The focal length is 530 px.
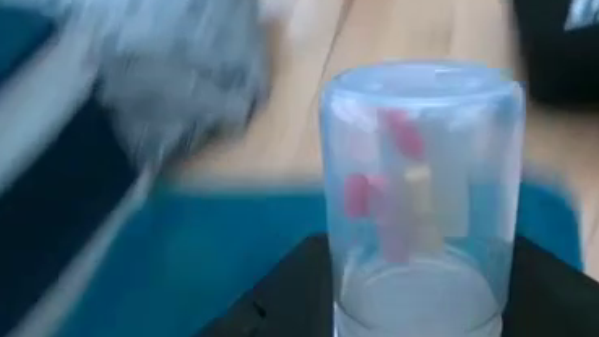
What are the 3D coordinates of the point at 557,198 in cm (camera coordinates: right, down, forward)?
(8.7, 1.0, 16.9)

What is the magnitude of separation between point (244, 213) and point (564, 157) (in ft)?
0.534

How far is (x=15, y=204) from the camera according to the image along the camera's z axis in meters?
0.240

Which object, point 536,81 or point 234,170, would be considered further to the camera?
point 234,170

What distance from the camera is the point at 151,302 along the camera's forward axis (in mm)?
249

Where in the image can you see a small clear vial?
[418, 238]

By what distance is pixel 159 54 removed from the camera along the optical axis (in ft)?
1.119

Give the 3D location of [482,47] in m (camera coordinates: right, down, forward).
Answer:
(0.123, -0.081, 0.340)

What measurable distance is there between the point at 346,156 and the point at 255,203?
0.506ft

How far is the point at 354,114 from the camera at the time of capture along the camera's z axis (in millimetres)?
77

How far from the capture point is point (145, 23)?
1.153 feet

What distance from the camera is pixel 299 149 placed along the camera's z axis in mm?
332

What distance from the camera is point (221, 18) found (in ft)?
1.216

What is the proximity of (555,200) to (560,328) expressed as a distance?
0.373 feet

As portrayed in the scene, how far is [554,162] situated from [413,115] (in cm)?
21.7

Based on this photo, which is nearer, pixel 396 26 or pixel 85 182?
pixel 85 182

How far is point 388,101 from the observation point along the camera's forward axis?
0.074 metres

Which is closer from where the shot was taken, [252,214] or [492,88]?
[492,88]
